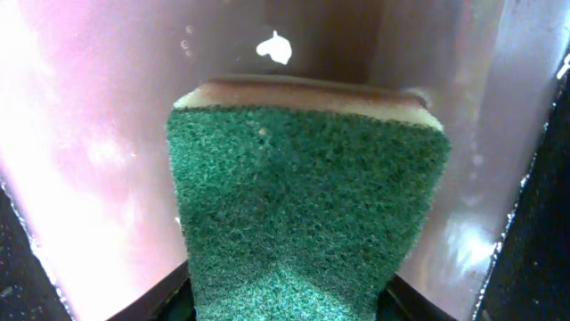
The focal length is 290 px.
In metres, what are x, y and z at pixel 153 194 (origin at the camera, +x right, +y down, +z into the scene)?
(-0.045, 0.012, 0.100)

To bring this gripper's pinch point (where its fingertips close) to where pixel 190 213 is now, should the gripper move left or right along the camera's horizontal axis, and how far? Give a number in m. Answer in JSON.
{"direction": "left", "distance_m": 0.020}

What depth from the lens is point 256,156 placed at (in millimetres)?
57

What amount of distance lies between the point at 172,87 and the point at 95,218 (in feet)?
0.204

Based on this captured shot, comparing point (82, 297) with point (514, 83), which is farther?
point (82, 297)

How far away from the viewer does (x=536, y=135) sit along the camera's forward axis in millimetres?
78

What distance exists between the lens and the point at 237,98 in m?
0.057

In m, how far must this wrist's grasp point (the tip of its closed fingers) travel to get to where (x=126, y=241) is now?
0.062

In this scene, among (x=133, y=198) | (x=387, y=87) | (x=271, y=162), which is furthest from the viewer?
(x=133, y=198)

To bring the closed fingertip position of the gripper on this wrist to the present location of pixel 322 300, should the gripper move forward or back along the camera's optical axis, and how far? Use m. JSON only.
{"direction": "back", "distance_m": 0.022}

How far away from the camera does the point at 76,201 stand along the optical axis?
0.105 meters

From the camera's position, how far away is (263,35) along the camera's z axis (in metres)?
0.075

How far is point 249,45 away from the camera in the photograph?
0.076m

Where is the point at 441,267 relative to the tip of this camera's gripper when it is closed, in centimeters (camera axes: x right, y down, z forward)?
(5.6, 0.4, 0.7)

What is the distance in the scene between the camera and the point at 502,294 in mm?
97

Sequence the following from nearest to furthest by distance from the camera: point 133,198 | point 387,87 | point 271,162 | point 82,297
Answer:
point 271,162, point 387,87, point 133,198, point 82,297

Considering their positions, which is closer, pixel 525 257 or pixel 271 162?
pixel 271 162

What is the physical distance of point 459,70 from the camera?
73 mm

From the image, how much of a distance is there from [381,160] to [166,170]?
7.0cm

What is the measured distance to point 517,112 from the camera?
76 millimetres

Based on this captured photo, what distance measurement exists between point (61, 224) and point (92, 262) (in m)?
0.020

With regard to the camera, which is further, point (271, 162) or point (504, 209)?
point (504, 209)

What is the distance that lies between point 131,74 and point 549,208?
0.404ft

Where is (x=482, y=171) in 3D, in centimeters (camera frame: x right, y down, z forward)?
(5.9, 0.4, 8.5)

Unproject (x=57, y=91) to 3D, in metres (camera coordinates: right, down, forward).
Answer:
(-0.068, -0.021, 0.087)

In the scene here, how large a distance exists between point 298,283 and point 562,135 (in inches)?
3.07
